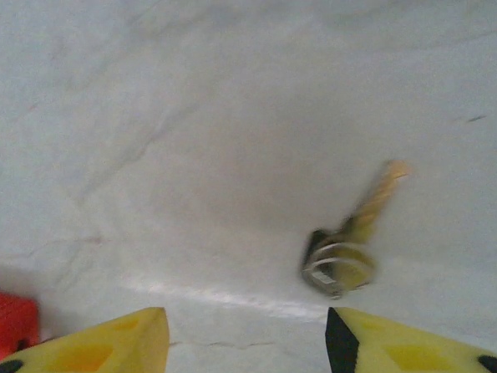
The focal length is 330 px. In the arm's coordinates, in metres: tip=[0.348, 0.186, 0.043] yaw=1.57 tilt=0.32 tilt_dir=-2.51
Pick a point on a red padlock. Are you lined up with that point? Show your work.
Red padlock: pixel (7, 316)
Going straight down, the gripper lands at: (263, 276)
Gap right in the picture ≈ -0.105 m
Gap up in the picture ≈ -0.020 m
Picture right, in the arm's axes = (cos(yaw), sin(yaw)) = (cos(1.57), sin(1.57)) = (0.001, 1.000)
Picture up, in the arm's axes = (-sin(yaw), cos(yaw)) = (-1.000, 0.001)
Move = gap right × picture right + gap up × picture up = -0.105 × (0.001, 1.000) + (-0.020) × (-1.000, 0.001) = (0.020, -0.105) m
New position = tip + move = (0.348, 0.186) + (0.020, -0.105) = (0.368, 0.081) m
Length of the move = √(0.020² + (-0.105)²) = 0.107 m
Lined up (within 0.02 m)? 0.107 ≥ 0.02, so no
